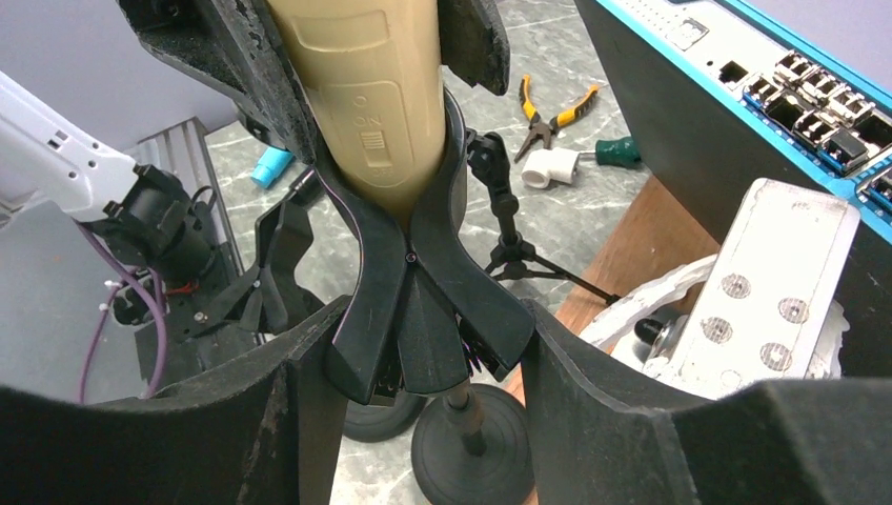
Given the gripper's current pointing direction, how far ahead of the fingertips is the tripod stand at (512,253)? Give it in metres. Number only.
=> 0.195
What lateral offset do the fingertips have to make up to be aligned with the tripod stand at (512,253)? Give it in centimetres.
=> 6.0 to the right
